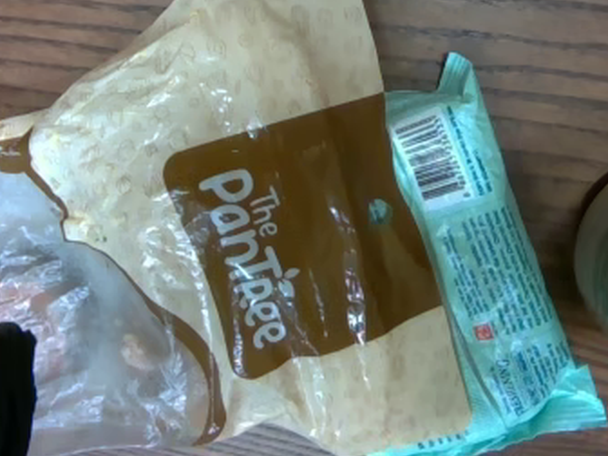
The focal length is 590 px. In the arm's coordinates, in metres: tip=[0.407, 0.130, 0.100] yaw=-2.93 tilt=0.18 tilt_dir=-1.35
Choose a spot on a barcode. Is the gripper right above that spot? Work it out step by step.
Barcode: pixel (418, 134)
Spot straight below the gripper: (345, 207)
Offset right in the image ≈ 0.021 m
Offset up in the image ≈ 0.018 m
Image right, in the arm's axes = (cos(yaw), sin(yaw)) = (cos(-2.93), sin(-2.93)) = (-0.978, -0.210)
Image up, in the arm's axes = (-sin(yaw), cos(yaw)) = (0.210, -0.978)
Move = offset right · image right + offset up · image up = 0.021 · (-0.978, -0.210) + 0.018 · (0.210, -0.978) = (-0.017, -0.022) m
New position = tip + move = (0.407, 0.130) + (-0.017, -0.022) = (0.390, 0.108) m
Distance to move = √((-0.017)² + (-0.022)²) = 0.028 m
Lined up (within 0.02 m)? 0.028 ≥ 0.02, so no
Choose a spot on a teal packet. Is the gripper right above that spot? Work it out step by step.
Teal packet: pixel (527, 386)
Spot straight below the gripper: (345, 207)
Offset right in the image ≈ 0.057 m
Offset up in the image ≈ -0.062 m
Image right, in the arm's axes = (cos(yaw), sin(yaw)) = (cos(-2.93), sin(-2.93)) = (-0.978, -0.210)
Image up, in the arm's axes = (-sin(yaw), cos(yaw)) = (0.210, -0.978)
Move = offset right · image right + offset up · image up = 0.057 · (-0.978, -0.210) + (-0.062) · (0.210, -0.978) = (-0.069, 0.049) m
New position = tip + move = (0.407, 0.130) + (-0.069, 0.049) = (0.338, 0.179) m
Distance to move = √((-0.069)² + 0.049²) = 0.085 m
Lined up (within 0.02 m)? 0.085 ≥ 0.02, so no
